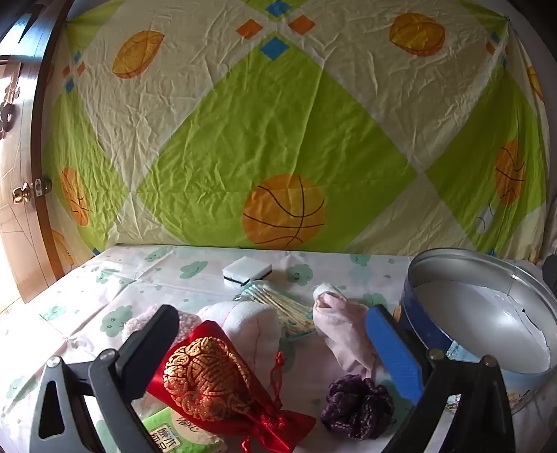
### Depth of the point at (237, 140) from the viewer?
~348 millimetres

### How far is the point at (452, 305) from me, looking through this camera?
~235 millimetres

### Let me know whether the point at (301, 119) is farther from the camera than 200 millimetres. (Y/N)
Y

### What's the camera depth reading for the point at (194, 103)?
~332 millimetres

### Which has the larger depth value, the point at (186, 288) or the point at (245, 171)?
The point at (245, 171)

